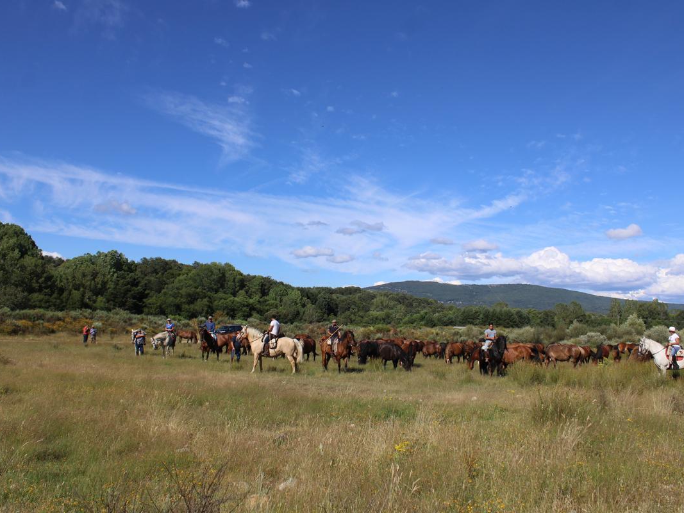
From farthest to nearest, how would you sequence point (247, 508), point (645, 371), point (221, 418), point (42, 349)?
1. point (42, 349)
2. point (645, 371)
3. point (221, 418)
4. point (247, 508)

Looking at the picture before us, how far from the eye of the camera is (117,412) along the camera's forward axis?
8013mm

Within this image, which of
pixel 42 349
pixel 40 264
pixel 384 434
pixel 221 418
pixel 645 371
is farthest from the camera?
pixel 40 264

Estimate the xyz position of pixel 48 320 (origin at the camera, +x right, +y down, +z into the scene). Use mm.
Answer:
(-28565, 6247, 43543)

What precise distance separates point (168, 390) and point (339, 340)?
972 cm

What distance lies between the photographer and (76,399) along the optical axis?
29.6 feet

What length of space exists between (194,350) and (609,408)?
89.0 feet

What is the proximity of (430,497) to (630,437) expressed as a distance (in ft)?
14.1

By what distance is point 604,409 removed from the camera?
8.77m

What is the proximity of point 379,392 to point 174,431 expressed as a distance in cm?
773

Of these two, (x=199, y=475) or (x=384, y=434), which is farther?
(x=384, y=434)

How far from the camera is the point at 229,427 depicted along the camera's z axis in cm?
744

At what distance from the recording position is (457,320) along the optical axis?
78.0 metres

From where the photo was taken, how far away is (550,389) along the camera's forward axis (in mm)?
10024

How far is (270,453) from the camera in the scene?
6112mm

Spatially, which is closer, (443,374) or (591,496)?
(591,496)

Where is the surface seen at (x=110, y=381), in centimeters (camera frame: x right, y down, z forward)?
(-608, 331, 1172)

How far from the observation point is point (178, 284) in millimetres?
78100

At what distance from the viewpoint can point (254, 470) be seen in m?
5.50

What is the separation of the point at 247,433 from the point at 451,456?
3.36 meters

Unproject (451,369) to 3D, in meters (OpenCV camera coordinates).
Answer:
(5.37, 5.51, 21.16)

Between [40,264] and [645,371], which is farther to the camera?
[40,264]

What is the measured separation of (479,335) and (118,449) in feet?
137
